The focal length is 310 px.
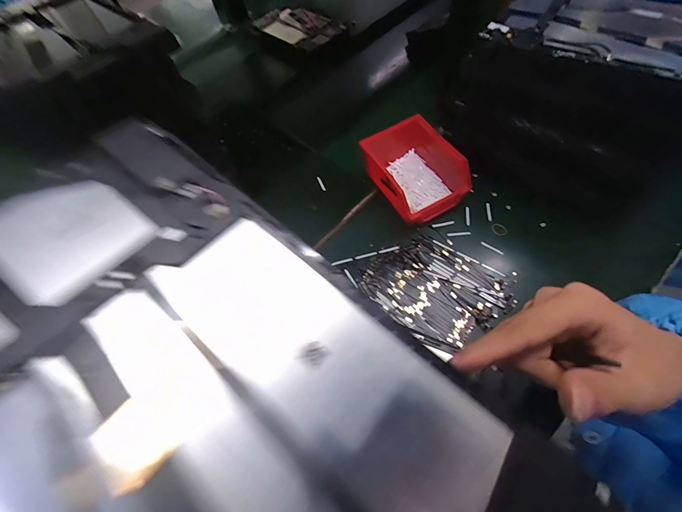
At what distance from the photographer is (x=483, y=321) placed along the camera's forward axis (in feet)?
1.279

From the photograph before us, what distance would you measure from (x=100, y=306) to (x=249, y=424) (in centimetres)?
6.2

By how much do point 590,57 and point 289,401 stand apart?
43.4 centimetres

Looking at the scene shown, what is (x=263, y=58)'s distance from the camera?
80.7 cm

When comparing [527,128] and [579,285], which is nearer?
[579,285]

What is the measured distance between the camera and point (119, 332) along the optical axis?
99 mm

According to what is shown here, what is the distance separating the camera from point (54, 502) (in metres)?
0.081

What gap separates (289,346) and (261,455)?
0.109 ft

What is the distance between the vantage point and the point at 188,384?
0.322ft

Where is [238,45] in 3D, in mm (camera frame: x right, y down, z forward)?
(-280, -574, 850)

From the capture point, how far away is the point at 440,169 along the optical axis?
48.5 cm

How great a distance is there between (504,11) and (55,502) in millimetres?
553

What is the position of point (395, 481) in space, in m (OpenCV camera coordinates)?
(0.017, 0.072, 0.099)

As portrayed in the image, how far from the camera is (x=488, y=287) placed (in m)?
0.412

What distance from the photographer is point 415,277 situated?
429 mm

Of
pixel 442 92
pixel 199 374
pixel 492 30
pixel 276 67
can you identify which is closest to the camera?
pixel 199 374

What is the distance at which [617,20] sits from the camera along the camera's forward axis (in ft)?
1.142

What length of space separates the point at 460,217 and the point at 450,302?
0.139 metres

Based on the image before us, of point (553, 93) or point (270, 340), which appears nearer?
point (270, 340)

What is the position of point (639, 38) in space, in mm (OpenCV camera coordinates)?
(316, -229, 330)

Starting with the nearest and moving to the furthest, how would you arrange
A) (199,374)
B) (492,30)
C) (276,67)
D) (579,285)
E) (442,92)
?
1. (199,374)
2. (579,285)
3. (492,30)
4. (442,92)
5. (276,67)

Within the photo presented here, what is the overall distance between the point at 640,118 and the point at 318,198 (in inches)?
16.99

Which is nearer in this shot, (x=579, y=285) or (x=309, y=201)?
(x=579, y=285)
